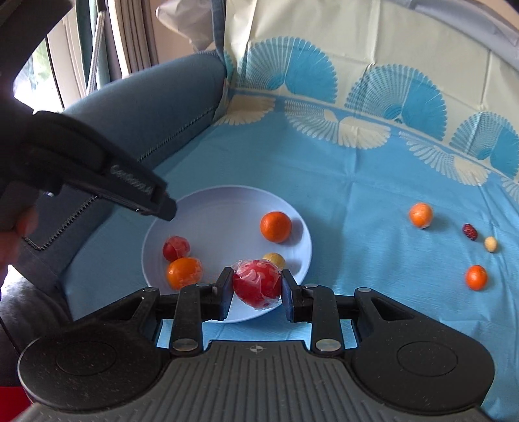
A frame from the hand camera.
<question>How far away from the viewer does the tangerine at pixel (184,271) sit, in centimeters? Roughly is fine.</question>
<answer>approximately 24 centimeters</answer>
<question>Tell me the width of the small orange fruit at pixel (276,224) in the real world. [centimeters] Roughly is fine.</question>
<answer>approximately 4 centimeters</answer>
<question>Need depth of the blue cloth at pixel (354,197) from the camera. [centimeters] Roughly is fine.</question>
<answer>approximately 36 centimeters</answer>
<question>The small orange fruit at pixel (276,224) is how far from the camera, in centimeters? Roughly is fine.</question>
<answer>approximately 28 centimeters</answer>
